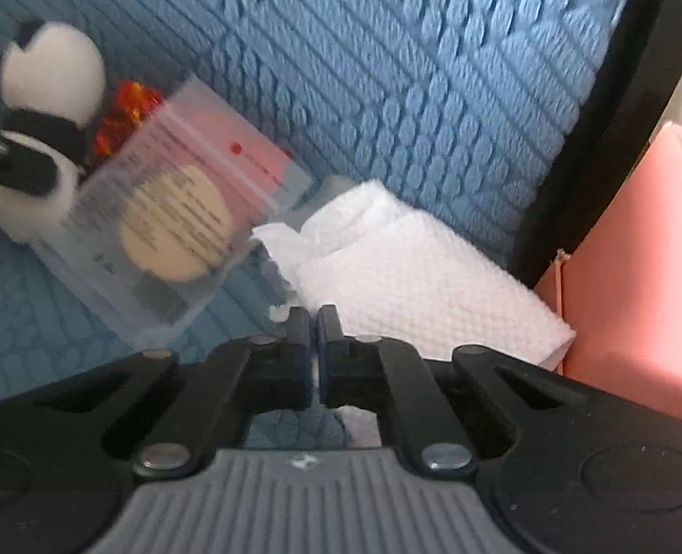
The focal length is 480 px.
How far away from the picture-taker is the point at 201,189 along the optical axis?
0.215 meters

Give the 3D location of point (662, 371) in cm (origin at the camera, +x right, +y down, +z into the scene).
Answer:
(9.3, 3.1, 11.5)

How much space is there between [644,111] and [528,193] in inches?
2.55

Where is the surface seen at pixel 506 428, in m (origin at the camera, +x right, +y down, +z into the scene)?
(0.024, 0.023, 0.066)

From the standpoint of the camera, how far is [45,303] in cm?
19.7

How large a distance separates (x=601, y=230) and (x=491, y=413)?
0.143 meters

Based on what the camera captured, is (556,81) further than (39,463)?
Yes

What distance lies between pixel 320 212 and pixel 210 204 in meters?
0.052

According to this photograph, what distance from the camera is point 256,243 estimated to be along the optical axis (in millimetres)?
227

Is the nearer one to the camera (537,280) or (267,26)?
(267,26)

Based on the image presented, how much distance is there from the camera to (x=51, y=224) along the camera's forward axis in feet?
0.623

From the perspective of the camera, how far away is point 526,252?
0.224 meters

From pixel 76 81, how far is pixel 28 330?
0.391 feet

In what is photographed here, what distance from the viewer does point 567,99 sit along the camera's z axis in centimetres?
16.0

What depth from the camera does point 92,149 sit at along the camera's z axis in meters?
0.209

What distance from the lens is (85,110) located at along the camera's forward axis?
0.648 feet

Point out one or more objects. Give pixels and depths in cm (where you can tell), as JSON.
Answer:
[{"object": "clear bag", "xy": [177, 211]}, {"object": "white cloth", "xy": [420, 276], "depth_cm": 19.6}]

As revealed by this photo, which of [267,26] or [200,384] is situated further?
[267,26]
